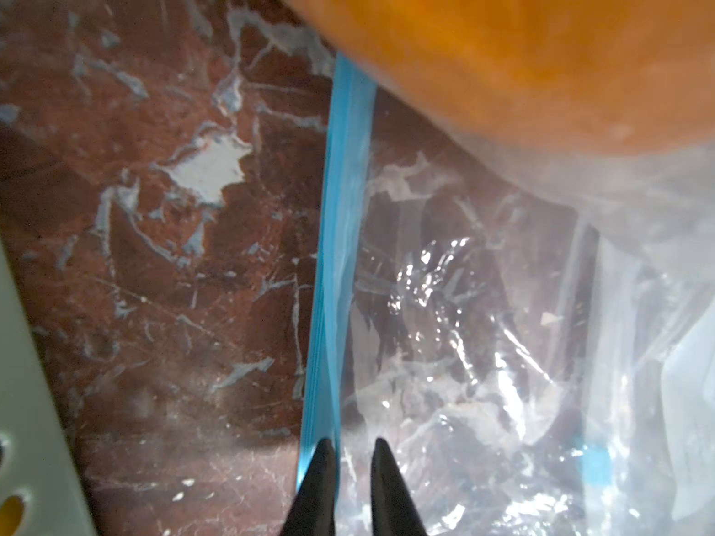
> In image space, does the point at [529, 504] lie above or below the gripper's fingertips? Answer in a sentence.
The point at [529, 504] appears below the gripper's fingertips in the image.
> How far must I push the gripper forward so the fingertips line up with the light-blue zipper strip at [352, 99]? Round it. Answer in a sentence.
Looking down the gripper's axis, the fingertips are behind the light-blue zipper strip at [352, 99] by 3 centimeters.
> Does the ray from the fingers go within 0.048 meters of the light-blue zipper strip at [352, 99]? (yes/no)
No
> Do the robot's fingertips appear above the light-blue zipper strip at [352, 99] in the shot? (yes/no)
No.
